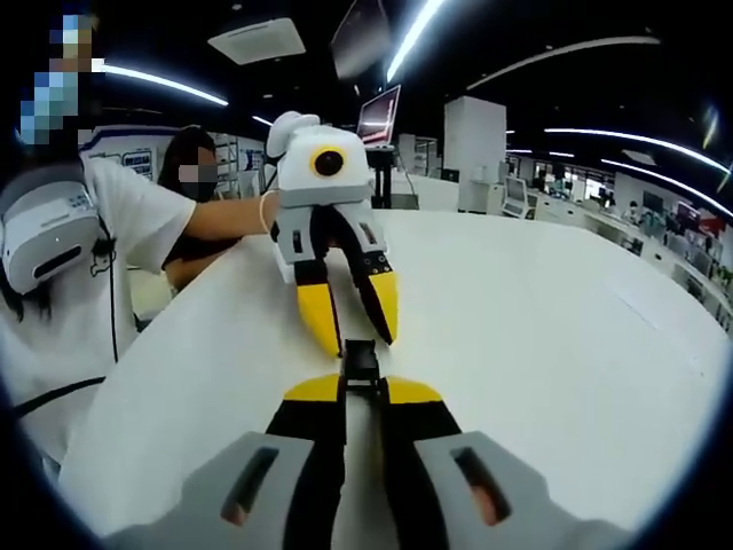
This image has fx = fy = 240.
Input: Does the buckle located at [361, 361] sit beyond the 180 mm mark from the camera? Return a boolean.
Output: False
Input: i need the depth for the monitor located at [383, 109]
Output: I'd estimate 767 mm.
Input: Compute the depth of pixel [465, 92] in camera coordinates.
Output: Around 3576 mm.
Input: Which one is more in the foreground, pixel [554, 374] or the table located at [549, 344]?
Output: pixel [554, 374]
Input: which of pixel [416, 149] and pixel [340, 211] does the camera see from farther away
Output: Pixel [416, 149] sits farther back.
